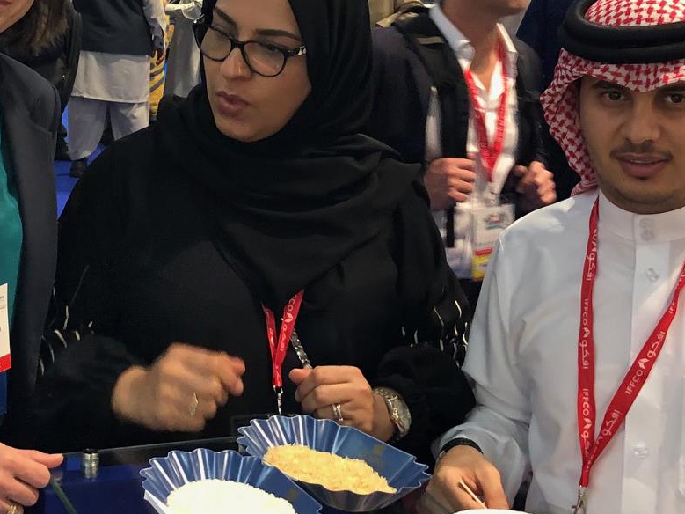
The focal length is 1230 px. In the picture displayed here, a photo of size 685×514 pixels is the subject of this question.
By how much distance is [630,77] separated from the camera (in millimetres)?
1511

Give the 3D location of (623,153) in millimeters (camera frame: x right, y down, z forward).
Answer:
(358, -131, 1550)

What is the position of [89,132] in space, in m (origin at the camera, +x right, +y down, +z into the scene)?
(-1.79, -0.88, 8.72)

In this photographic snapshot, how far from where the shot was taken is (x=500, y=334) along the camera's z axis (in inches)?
68.2

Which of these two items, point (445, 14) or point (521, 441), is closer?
point (521, 441)

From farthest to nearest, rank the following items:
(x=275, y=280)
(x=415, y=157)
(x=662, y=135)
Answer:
(x=415, y=157), (x=275, y=280), (x=662, y=135)

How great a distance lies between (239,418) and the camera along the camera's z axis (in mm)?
1658

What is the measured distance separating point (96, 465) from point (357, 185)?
660mm

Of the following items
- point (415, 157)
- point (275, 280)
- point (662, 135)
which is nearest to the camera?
point (662, 135)

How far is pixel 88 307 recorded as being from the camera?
1.89 metres

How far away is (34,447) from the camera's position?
1.86 meters

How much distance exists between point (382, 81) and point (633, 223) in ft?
5.39

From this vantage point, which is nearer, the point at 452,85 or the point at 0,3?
the point at 0,3

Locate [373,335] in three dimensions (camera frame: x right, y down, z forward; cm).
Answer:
(5, 12, 188)

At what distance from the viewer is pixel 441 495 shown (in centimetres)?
155

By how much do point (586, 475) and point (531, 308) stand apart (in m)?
0.24

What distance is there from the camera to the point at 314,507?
1.38 meters

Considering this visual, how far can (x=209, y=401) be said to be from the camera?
1.61 m

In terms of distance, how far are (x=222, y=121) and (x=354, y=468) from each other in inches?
23.5

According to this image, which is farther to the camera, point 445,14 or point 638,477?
point 445,14

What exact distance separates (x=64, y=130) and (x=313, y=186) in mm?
8308

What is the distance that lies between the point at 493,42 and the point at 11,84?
5.98 ft

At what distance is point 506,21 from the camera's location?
5.70m
